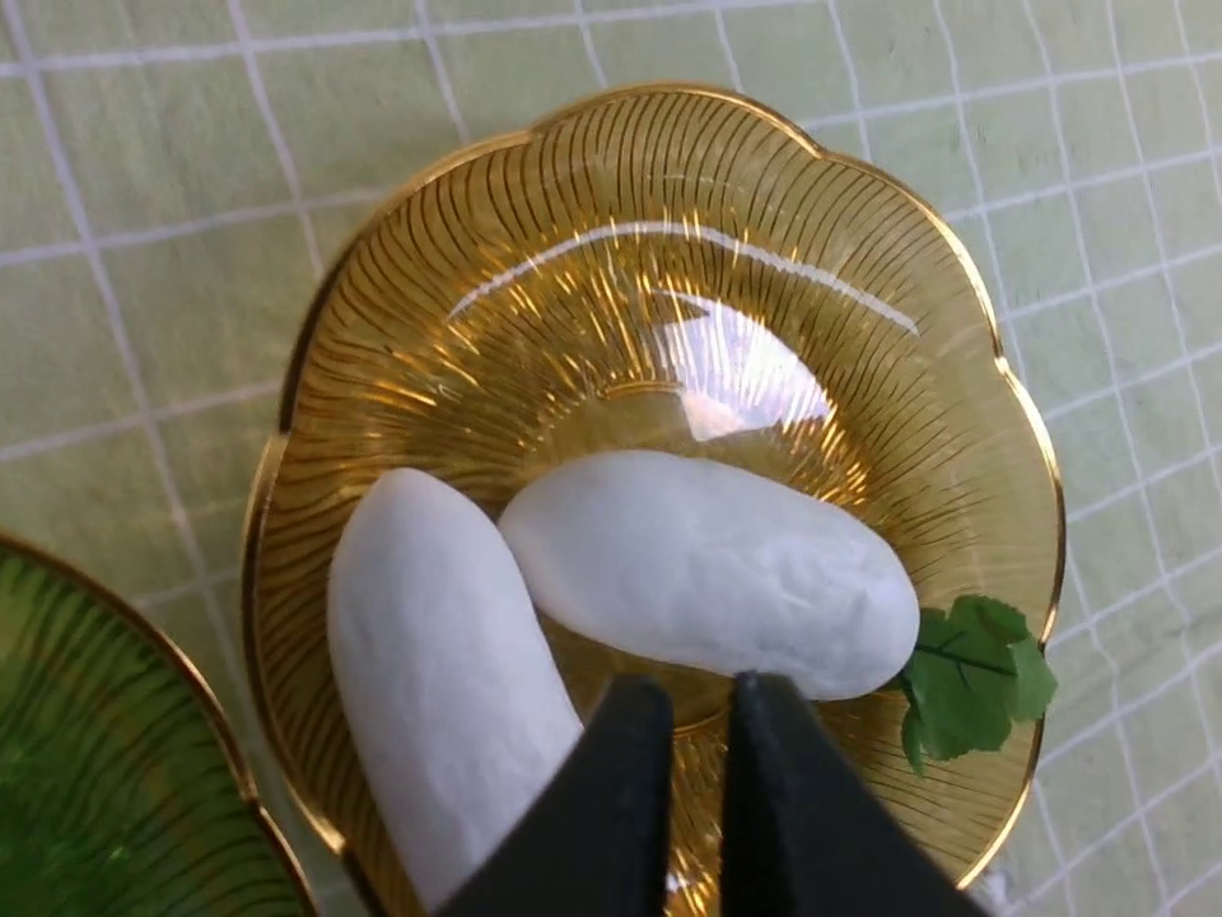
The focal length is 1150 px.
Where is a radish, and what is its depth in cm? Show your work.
Location: (463, 721)
Edges: (346, 717), (542, 638)
Size in pixels = sqrt((542 - 346)**2 + (717 - 638)**2) = 211 px
Actual size ~ 4.5 cm
Distance from the camera = focal length * actual size / size in pixels = 1150 * 4.5 / 211 = 24.5 cm
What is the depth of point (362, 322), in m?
0.260
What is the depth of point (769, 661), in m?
0.297
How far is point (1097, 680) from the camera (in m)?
0.433
